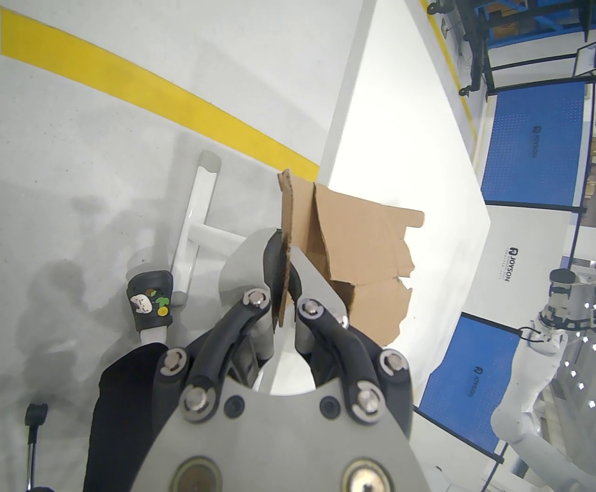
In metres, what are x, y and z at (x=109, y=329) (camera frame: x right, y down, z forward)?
(-0.506, 0.230, 0.618)

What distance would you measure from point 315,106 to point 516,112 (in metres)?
3.46

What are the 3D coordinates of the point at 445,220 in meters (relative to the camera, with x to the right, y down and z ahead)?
(0.309, -0.056, 0.416)

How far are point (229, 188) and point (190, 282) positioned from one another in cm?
34.5

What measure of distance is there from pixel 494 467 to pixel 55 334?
164.76 inches

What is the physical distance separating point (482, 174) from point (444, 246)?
11.213 feet

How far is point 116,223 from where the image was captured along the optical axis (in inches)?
22.86

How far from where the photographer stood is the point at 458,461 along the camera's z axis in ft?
8.16

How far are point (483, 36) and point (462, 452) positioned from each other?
4.47m

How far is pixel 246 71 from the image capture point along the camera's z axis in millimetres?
719

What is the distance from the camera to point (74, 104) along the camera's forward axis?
473 millimetres

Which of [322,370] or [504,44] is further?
[504,44]

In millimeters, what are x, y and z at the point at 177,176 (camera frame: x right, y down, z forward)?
(-317, -218, 652)

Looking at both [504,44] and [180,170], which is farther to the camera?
[504,44]

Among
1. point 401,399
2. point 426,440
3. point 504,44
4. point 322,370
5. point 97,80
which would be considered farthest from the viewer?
point 426,440

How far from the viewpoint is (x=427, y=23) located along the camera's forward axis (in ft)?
4.70

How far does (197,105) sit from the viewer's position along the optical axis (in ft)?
2.12

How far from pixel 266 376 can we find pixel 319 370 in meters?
0.13

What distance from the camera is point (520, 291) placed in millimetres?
2339

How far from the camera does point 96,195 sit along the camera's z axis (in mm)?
540

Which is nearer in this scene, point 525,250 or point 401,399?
point 401,399

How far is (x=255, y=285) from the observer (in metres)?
0.10

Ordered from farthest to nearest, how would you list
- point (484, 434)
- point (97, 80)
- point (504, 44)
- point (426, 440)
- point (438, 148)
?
point (426, 440) → point (484, 434) → point (504, 44) → point (97, 80) → point (438, 148)
